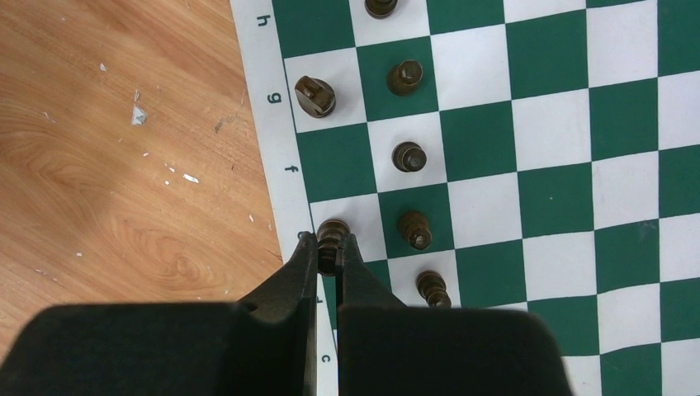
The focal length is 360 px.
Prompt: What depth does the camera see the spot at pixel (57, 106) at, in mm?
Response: Roughly 184 millimeters from the viewpoint.

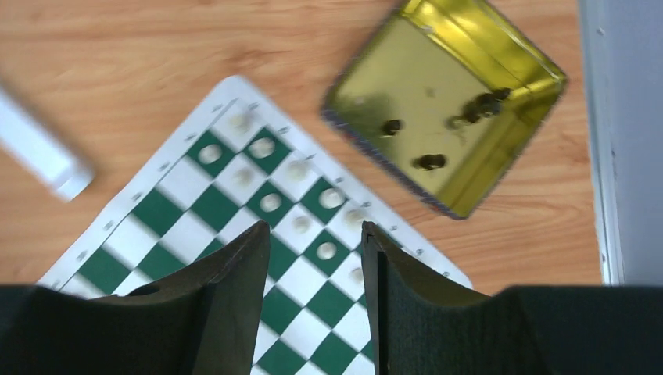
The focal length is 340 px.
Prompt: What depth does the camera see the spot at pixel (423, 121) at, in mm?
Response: Roughly 347 millimeters from the viewpoint.

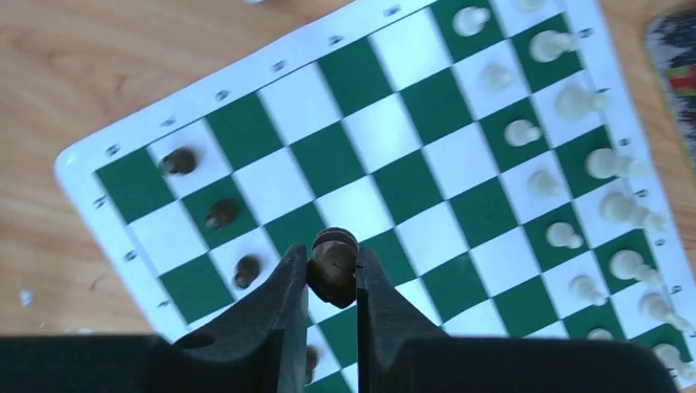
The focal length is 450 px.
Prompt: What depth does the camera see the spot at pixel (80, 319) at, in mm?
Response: Roughly 291 millimeters from the viewpoint.

